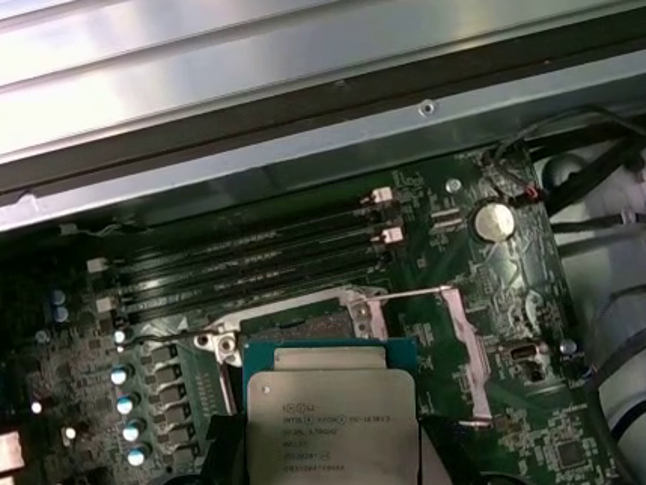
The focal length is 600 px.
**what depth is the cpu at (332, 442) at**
Approx. 15.2 cm

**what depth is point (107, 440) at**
Approx. 30.7 cm

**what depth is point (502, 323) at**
Approx. 31.4 cm

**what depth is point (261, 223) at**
Approx. 31.1 cm

